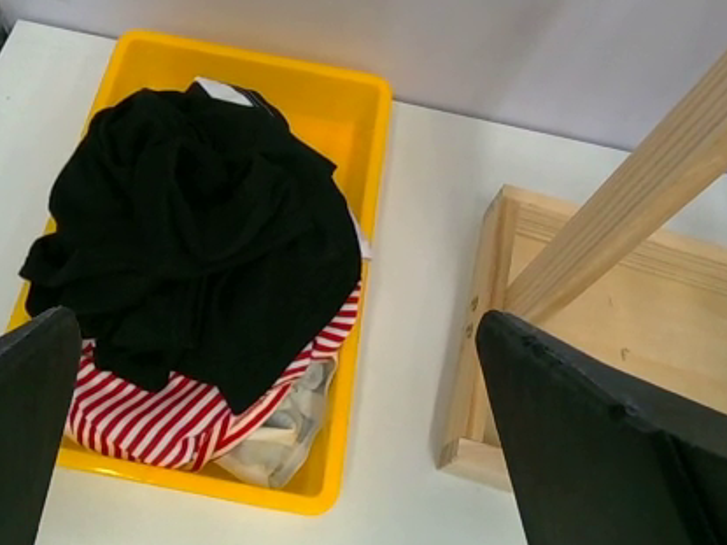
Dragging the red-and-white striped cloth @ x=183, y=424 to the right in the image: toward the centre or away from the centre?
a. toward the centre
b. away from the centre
a.
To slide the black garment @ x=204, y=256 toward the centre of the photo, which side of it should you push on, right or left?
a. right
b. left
b.
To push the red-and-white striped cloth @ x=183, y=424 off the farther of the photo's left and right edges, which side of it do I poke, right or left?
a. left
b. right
a.
